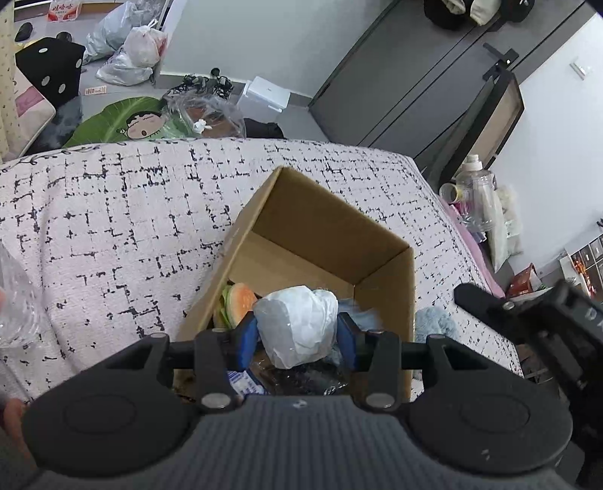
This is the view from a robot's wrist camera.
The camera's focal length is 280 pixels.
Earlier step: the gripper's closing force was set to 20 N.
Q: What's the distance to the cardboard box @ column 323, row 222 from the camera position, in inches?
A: 10.4
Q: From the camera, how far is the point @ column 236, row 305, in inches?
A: 7.7
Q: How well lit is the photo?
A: The scene is bright and evenly lit enough to see most objects clearly.
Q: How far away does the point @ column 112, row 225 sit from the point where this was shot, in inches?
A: 8.4
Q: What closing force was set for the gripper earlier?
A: 20 N
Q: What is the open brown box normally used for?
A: Storing or shipping things
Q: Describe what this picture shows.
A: A black gripper holds a crumpled white item over an open box of assorted things, which sits on a white surface with a dark crosshatched pattern in a cluttered room.
